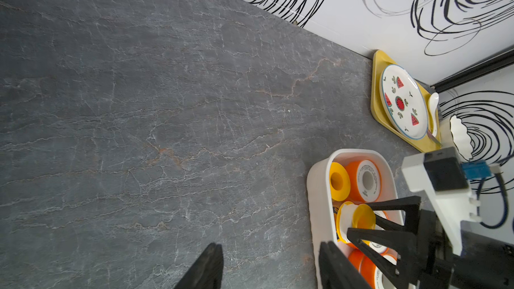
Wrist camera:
[request] How far should I advance the hand so its fingertips are level with the yellow spool at (339, 179), in mm? Number only.
[reply] 193
[request] Determine whether the yellow spool at (339, 179) is positioned to the right of the gripper in the frame.
[reply] Yes.
